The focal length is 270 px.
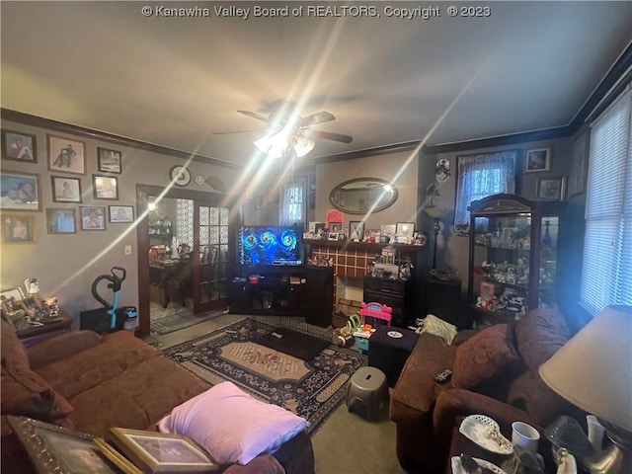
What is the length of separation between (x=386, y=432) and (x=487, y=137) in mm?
3080

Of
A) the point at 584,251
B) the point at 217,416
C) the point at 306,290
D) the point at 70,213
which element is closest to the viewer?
the point at 217,416

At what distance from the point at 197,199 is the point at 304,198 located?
5.47 feet

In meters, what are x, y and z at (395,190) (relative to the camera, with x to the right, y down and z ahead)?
(1.03, -0.60, 3.52)

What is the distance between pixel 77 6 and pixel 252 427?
6.61 feet

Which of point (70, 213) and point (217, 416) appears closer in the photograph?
point (217, 416)

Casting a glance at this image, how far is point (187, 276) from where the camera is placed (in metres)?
4.93

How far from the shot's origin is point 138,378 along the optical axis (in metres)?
1.76

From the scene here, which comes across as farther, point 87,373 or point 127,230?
point 127,230

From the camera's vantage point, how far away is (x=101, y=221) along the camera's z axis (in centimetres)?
312

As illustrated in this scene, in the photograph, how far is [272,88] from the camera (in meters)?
1.98

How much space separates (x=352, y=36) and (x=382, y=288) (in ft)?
8.60

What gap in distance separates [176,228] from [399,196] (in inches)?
192

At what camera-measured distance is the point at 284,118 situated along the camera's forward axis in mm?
2156

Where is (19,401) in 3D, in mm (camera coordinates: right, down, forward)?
(-1249, 692, 1148)

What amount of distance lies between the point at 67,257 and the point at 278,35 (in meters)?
3.11

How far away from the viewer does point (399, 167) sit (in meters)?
3.47

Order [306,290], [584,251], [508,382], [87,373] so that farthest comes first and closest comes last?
[306,290] → [584,251] → [87,373] → [508,382]

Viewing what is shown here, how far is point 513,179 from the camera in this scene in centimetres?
304

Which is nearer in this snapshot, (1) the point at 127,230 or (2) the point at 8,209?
(2) the point at 8,209

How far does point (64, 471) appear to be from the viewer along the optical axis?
759 millimetres

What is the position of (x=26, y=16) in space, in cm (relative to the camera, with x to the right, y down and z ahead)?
(-140, -107, 132)

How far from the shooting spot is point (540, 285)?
258 centimetres
